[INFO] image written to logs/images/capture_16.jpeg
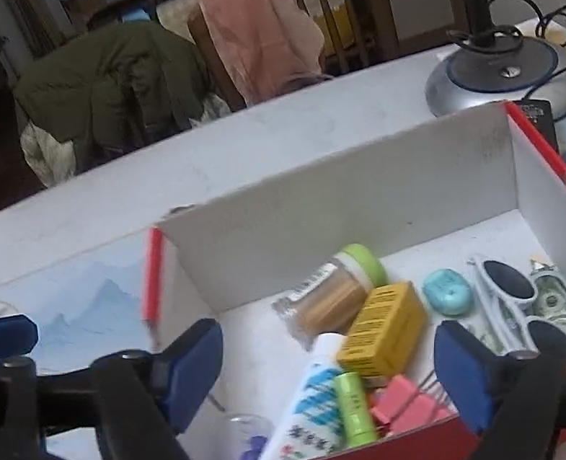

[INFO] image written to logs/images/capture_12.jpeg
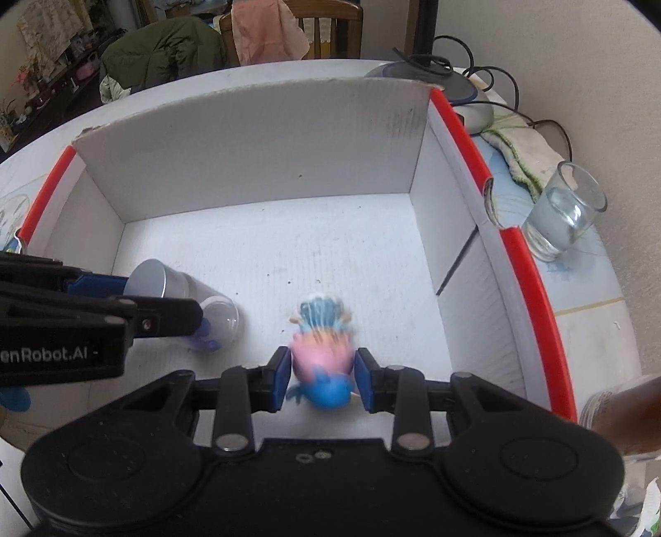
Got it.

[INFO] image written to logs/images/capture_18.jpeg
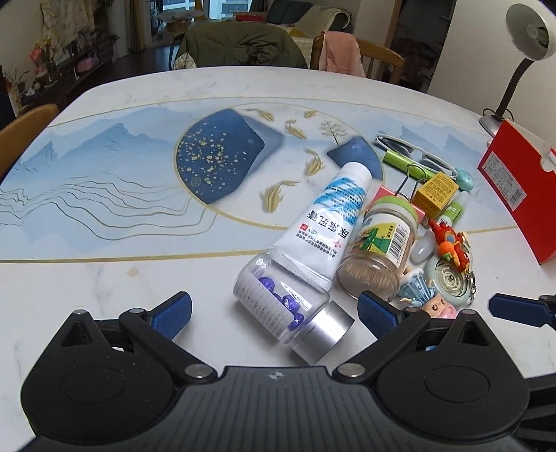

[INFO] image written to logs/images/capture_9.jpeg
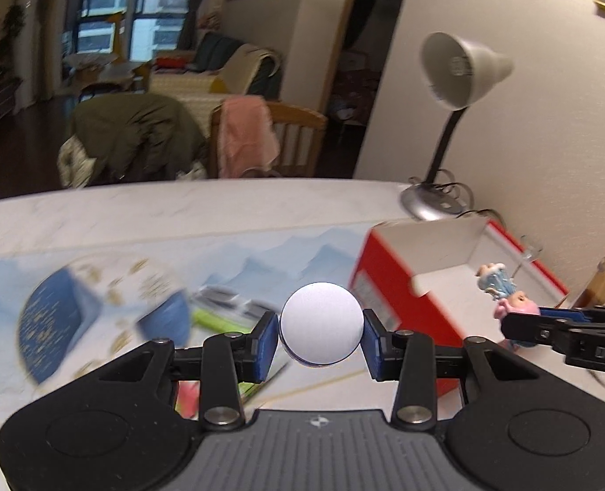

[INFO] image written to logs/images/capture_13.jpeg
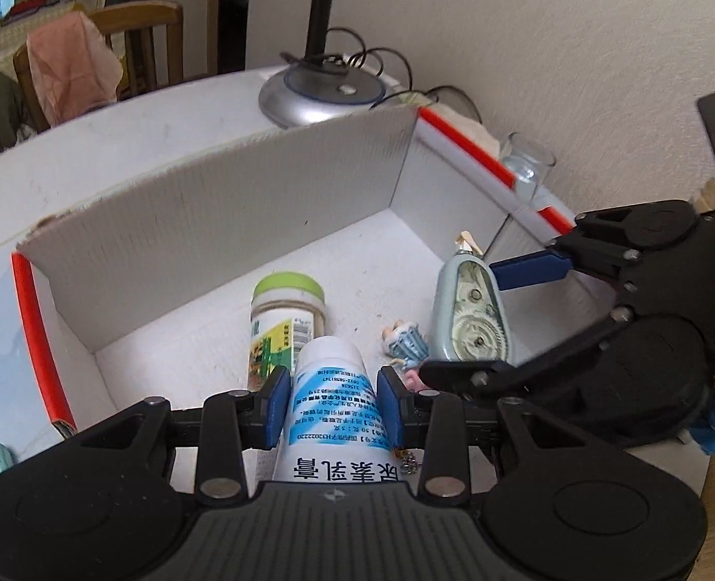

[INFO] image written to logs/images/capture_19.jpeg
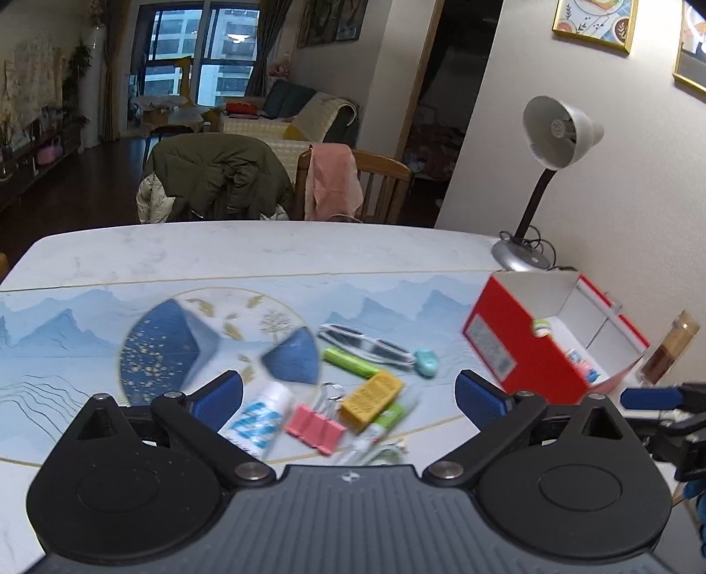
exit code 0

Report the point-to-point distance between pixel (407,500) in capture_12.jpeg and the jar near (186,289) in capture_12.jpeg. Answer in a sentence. My estimate is 5.8 inches.
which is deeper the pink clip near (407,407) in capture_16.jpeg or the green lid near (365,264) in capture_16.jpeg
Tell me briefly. The green lid.
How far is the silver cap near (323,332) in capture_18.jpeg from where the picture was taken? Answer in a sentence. The silver cap near (323,332) in capture_18.jpeg sits about 5.0 inches away.
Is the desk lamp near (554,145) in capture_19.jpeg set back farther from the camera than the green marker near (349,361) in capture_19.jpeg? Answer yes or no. Yes.
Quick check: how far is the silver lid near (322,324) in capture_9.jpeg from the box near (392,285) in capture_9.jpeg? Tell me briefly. Somewhere around 10.6 inches.
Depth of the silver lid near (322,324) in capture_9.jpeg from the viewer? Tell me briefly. Looks like 5.4 inches.
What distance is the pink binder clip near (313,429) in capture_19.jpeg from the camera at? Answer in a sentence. The pink binder clip near (313,429) in capture_19.jpeg sits about 11.7 inches away.
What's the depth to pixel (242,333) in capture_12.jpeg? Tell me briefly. Approximately 8.0 inches.
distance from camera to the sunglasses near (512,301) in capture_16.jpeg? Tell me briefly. Estimated at 12.7 inches.
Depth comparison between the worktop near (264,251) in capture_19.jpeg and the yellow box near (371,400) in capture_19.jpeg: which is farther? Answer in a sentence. It would be the worktop.
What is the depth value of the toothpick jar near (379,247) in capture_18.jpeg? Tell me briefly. Approximately 6.4 inches.
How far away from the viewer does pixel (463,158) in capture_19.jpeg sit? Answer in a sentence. Its depth is about 47.0 inches.
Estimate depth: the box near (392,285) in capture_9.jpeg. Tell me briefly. Roughly 15.2 inches from the viewpoint.
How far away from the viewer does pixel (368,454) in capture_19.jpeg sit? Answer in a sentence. It's about 11.5 inches away.
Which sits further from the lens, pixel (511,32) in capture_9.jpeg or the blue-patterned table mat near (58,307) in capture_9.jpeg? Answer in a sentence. That's pixel (511,32) in capture_9.jpeg.
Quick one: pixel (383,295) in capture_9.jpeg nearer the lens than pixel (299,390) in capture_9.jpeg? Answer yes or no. No.
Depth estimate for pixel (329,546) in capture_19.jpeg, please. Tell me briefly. Around 1.6 inches.
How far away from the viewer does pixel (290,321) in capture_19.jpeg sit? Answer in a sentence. That's 17.0 inches.
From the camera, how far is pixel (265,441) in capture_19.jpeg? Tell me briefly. Maybe 10.6 inches.
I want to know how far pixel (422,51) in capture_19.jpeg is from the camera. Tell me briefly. Approximately 67.8 inches.
